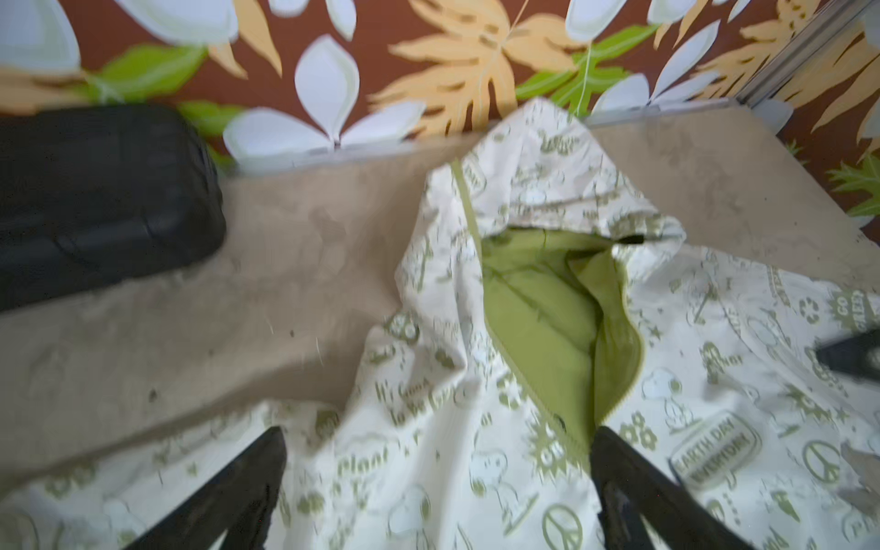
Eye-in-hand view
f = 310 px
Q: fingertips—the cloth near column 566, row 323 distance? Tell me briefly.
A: The gap is 25.4 cm.
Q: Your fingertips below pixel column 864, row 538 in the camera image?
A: No.
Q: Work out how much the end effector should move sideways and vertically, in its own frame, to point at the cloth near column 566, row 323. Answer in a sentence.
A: The gripper should go 13.1 cm to the right and 9.8 cm down.
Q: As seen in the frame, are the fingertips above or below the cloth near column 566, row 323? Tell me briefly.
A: In the frame, the fingertips are below the cloth near column 566, row 323.
